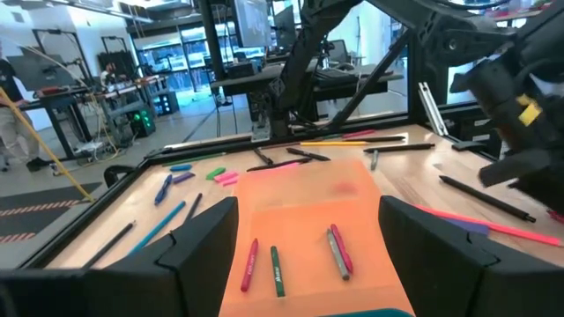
Between pixel x=421, y=134 and pixel x=139, y=104, the one that lies farther from the camera is pixel x=139, y=104.
Measured from the camera, pixel x=162, y=49 is one hundred ninety-seven inches away.
From where the picture was taken, pixel x=499, y=240 is about thirteen inches away.
Measured from the camera, the farther of pixel x=5, y=154 and pixel x=539, y=246 is pixel x=5, y=154.
Between pixel x=499, y=240 and pixel x=162, y=49, the distance is two hundred twenty-three inches.
The segment joining pixel x=5, y=154 and pixel x=485, y=252 has a length of two hundred seventeen inches.
